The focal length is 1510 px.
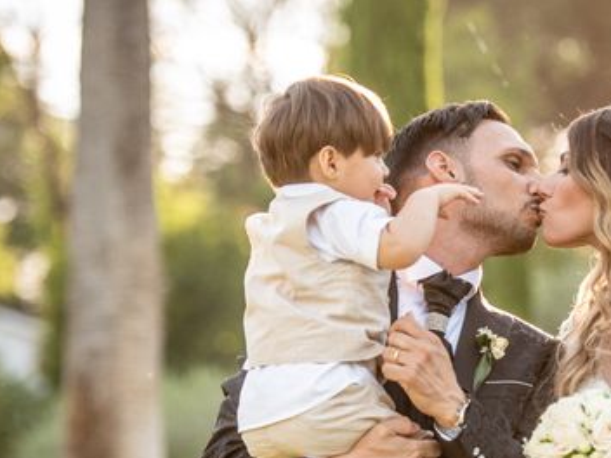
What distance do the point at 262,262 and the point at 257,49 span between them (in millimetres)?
26695

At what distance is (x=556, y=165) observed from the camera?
4.30 metres

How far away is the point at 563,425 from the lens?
3.43m

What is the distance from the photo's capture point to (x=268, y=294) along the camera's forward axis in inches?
151

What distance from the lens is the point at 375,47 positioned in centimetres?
1130

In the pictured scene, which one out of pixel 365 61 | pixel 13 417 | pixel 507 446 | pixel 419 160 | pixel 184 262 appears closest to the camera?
pixel 507 446

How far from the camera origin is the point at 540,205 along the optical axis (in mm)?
4198

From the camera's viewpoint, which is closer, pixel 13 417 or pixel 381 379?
pixel 381 379

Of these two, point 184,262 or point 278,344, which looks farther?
point 184,262

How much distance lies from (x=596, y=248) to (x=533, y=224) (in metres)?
0.22

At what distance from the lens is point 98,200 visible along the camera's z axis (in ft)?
38.9

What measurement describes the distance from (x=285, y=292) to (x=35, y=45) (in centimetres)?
2631

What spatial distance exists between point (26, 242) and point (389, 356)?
115ft

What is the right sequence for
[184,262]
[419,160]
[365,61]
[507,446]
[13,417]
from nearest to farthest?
[507,446] → [419,160] → [365,61] → [13,417] → [184,262]

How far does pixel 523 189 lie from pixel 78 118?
8.20m

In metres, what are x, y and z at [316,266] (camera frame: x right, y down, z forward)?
(0.03, 0.09, 3.77)

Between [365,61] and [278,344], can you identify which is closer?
[278,344]

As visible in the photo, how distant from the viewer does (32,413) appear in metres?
18.9

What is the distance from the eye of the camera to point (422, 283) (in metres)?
4.05

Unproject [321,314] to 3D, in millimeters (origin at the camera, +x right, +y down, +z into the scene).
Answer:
(41, 214, 3752)

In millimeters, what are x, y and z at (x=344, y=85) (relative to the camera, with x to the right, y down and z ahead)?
(100, -365, 3870)

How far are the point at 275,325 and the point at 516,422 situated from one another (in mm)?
686

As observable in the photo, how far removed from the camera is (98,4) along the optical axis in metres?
12.1
